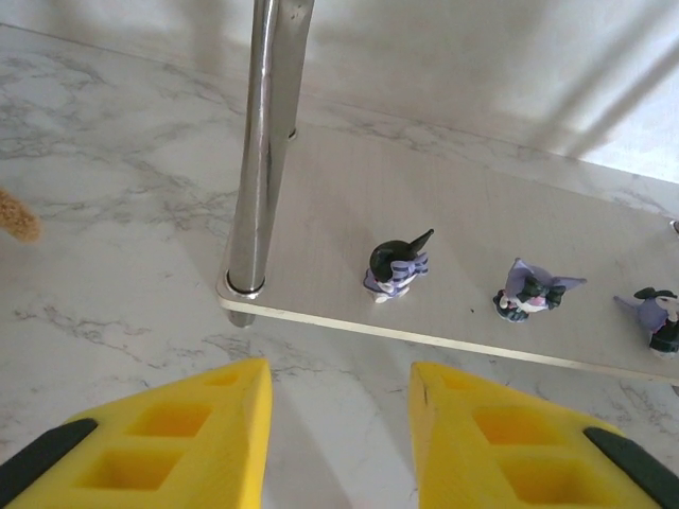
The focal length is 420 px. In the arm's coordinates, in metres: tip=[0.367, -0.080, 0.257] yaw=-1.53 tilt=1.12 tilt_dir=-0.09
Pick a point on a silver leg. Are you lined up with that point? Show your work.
Silver leg: at (265, 148)
Spot straight below the gripper: (250, 477)
Gap right in the image ≈ -0.026 m (measured parallel to the ground, though from here the point appears right of the landing spot)
Gap up in the image ≈ 0.109 m
Image right, in the arm's axes = (cos(yaw), sin(yaw)) = (cos(-1.53), sin(-1.53)) = (0.041, -0.999)
Image up, in the arm's axes = (-sin(yaw), cos(yaw)) = (0.999, 0.041)
Move = gap right · image right + gap up · image up = -0.026 · (0.041, -0.999) + 0.109 · (0.999, 0.041) = (0.108, 0.030) m
New position = tip + move = (0.367, -0.080) + (0.108, 0.030) = (0.475, -0.050) m
Length of the move = √(0.108² + 0.030²) = 0.112 m
Lined up (within 0.02 m)? 0.112 ≥ 0.02, so no
